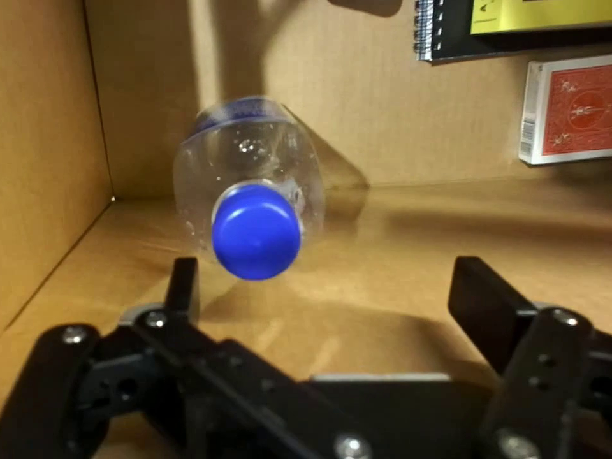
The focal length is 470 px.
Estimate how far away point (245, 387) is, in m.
0.085
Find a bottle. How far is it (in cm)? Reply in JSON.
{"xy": [249, 190], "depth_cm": 15.7}
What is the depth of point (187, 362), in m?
0.093
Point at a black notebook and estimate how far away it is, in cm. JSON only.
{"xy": [444, 40], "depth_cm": 29.2}
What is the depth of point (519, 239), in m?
0.233
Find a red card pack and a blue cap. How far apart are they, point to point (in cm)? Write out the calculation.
Red card pack: at (583, 106), depth ≈ 30.2 cm
Blue cap: at (254, 231), depth ≈ 15.1 cm
Difference in the image plane ≈ 23.2 cm
Depth difference = 30.2 − 15.1 = 15.1 cm
Distance = √(difference in the image plane² + depth difference²) = √(23.2² + 15.1²) = 27.7 cm
